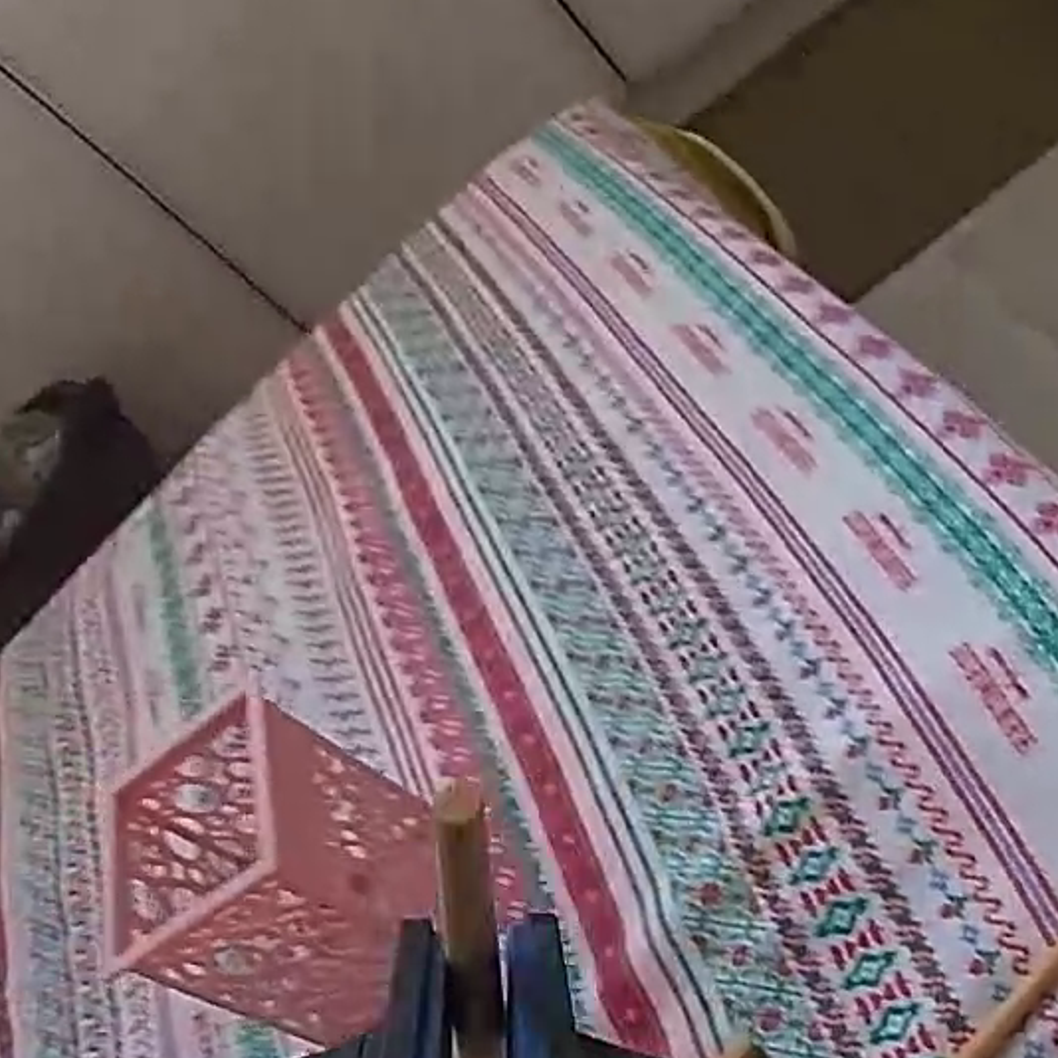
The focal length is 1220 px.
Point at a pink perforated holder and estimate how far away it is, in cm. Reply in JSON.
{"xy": [262, 886], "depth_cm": 33.7}
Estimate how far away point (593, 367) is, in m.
0.521
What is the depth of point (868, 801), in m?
0.332
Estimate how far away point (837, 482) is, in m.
0.402
